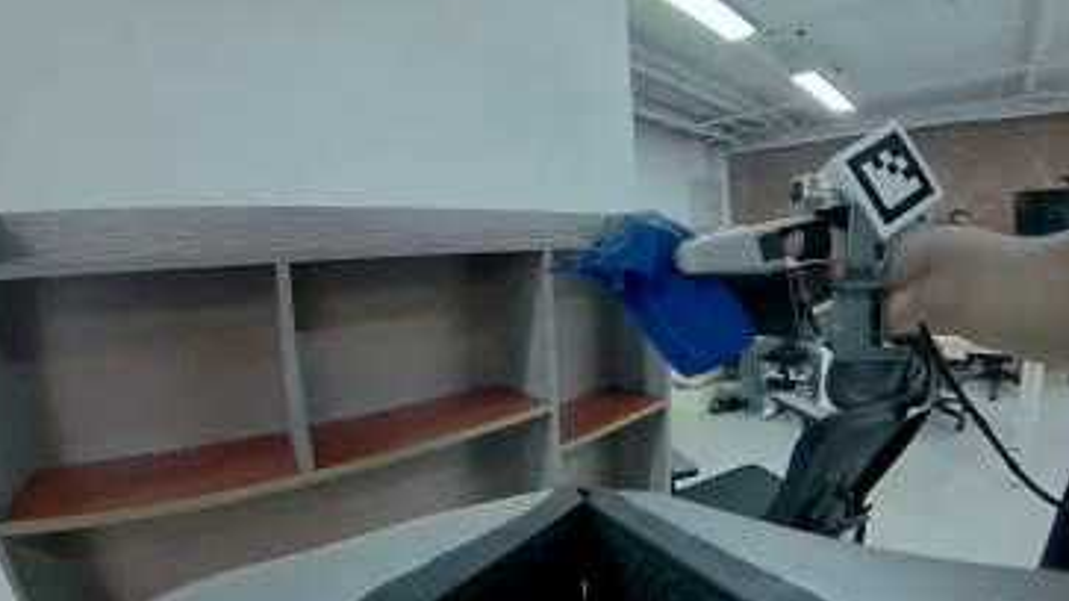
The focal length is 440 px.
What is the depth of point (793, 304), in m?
0.315
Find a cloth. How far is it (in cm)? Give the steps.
Position in the image: (667, 290)
Edge pixels: (608, 232), (740, 354)
Size in the image = √((740 − 608)² + (354 − 232)²) = 180 px
Actual size ≈ 13.1 cm
Depth = focal length × actual size ÷ size in the image = 440 × 13.1 ÷ 180 = 32.0 cm
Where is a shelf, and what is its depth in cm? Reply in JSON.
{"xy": [284, 363], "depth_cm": 37.0}
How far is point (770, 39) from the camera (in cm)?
319.8
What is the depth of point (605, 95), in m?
0.827
